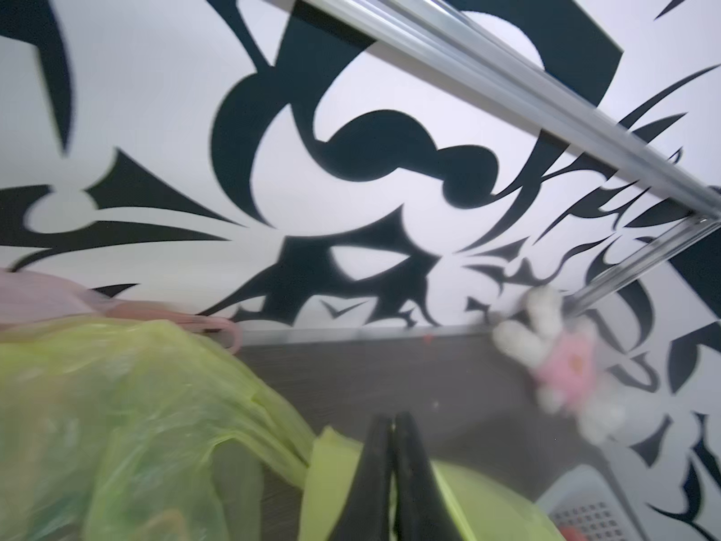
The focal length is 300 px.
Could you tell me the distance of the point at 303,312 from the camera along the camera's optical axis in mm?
470

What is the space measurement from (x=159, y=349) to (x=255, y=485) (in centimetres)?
17.3

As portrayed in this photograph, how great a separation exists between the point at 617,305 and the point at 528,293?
23.6 cm

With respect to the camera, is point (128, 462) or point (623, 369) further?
point (623, 369)

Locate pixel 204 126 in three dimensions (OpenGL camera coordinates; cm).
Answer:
(-11.8, 10.4, -24.1)

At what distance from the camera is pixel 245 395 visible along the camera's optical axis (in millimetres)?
352

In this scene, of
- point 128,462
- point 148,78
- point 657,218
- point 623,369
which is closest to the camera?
point 148,78

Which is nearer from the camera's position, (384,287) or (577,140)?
(577,140)

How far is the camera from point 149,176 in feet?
0.860

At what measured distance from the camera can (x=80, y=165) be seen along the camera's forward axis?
24.4 centimetres

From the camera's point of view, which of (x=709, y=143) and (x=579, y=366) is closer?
(x=709, y=143)

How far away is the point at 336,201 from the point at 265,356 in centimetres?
23.8

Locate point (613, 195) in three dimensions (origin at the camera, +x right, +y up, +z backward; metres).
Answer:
(0.398, 0.110, -0.435)

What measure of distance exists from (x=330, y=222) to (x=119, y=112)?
188 millimetres

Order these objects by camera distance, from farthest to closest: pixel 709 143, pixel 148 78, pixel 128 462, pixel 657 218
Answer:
1. pixel 657 218
2. pixel 709 143
3. pixel 128 462
4. pixel 148 78

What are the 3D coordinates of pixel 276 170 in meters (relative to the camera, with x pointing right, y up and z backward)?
(-0.075, 0.086, -0.281)

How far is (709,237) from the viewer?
0.521 m

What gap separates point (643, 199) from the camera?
18.12 inches

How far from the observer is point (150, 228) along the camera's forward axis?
29.9 centimetres

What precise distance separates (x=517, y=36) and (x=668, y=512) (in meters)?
0.865

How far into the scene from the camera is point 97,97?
213 millimetres

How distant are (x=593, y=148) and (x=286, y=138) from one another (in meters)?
0.337

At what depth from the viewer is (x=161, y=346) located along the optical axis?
322mm
